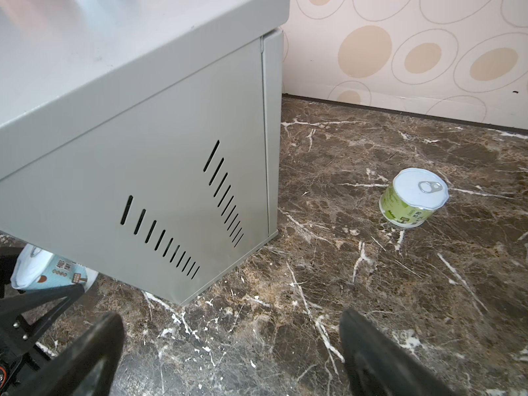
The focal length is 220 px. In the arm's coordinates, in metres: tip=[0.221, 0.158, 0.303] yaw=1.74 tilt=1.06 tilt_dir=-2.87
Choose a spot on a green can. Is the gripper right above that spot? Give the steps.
Green can: at (417, 193)
Spot straight below the gripper: (262, 343)
Gap right in the picture ≈ 0.263 m
Gap up in the picture ≈ 0.186 m
Picture right, in the arm's axes = (cos(yaw), sin(yaw)) = (cos(1.74), sin(1.74)) = (-0.168, 0.986)
Picture up, in the arm's axes = (-sin(yaw), cos(yaw)) = (-0.986, -0.168)
Move = gap right * picture right + gap up * picture up = 0.263 * (-0.168, 0.986) + 0.186 * (-0.986, -0.168) = (-0.228, 0.228) m
Target = tip + move = (0.221, 0.158) + (-0.228, 0.228) = (-0.007, 0.386) m
Distance to move = sqrt((-0.228)^2 + 0.228^2) = 0.322 m
Lined up (within 0.02 m)? 0.322 >= 0.02, so no
